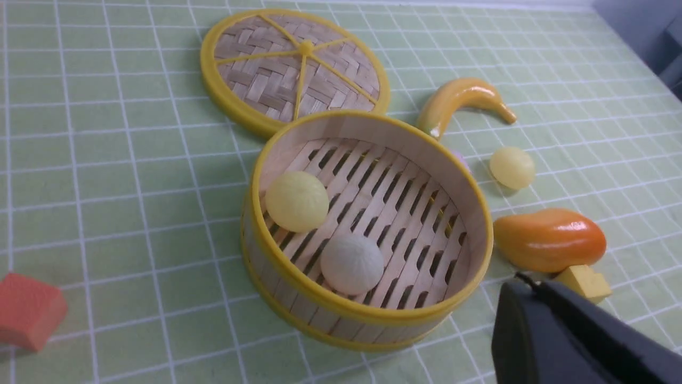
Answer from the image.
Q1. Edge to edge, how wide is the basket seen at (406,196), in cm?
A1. 20.8

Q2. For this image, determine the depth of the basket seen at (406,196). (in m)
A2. 0.490

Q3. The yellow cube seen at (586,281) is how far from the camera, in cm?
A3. 47.7

